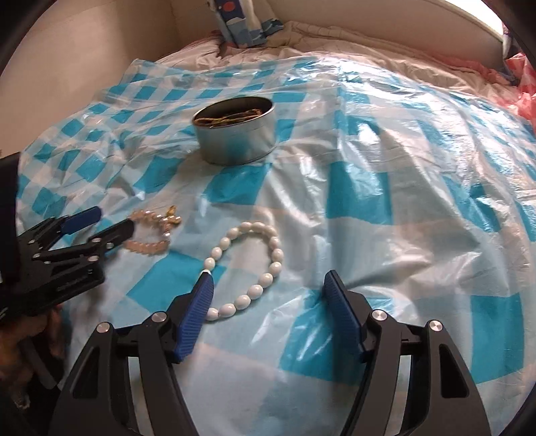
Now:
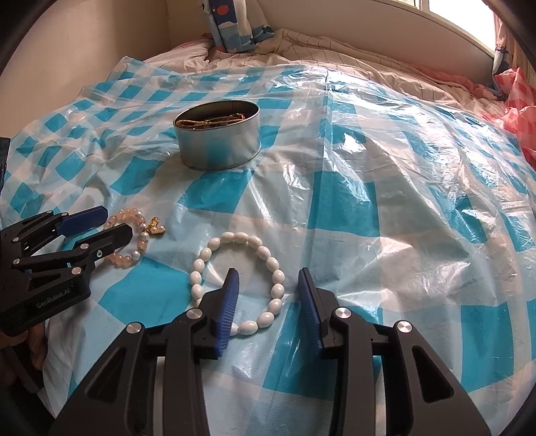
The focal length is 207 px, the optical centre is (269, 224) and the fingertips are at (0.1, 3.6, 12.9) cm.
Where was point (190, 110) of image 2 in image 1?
[207, 108]
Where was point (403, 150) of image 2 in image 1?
[417, 139]
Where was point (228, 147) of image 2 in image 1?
[246, 142]
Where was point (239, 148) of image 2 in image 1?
[257, 142]
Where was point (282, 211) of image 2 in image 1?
[299, 201]
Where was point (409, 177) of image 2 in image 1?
[423, 167]
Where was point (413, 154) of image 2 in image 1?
[427, 143]
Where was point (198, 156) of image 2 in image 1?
[218, 152]
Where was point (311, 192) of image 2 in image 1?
[327, 183]
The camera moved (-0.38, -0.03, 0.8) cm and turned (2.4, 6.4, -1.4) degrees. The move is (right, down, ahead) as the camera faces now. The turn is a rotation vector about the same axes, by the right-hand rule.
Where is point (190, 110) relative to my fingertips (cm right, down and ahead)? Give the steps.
Match in image 1: (207, 108)
Lens distortion: too large to triangulate
Estimated depth ≈ 21.7 cm
Right of the camera ≈ -9.9 cm
Down from the camera ≈ -14.3 cm
Offset = (right, down, depth) − fingertips = (-9.9, -14.3, 21.7) − (0.1, 3.6, 12.9) = (-10.0, -17.9, 8.8) cm
Would closing now pinch that exact spot? no
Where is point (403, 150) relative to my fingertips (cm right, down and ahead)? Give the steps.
Match in image 1: (417, 139)
Lens distortion: too large to triangulate
Estimated depth ≈ 17.5 cm
Right of the camera ≈ 14.3 cm
Down from the camera ≈ -8.0 cm
Offset = (right, down, depth) − fingertips = (14.3, -8.0, 17.5) − (0.1, 3.6, 12.9) = (14.2, -11.6, 4.6) cm
Would closing now pinch that exact spot? no
